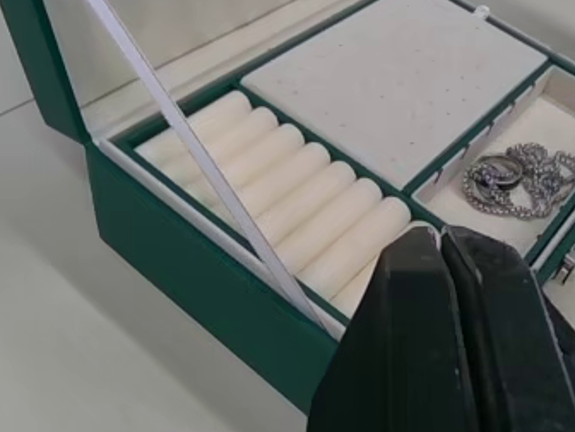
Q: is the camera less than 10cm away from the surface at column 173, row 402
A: No
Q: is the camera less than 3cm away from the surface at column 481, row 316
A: No
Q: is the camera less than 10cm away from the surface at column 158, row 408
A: No
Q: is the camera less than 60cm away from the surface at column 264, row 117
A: Yes
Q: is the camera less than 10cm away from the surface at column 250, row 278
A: No
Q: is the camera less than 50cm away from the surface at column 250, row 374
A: Yes
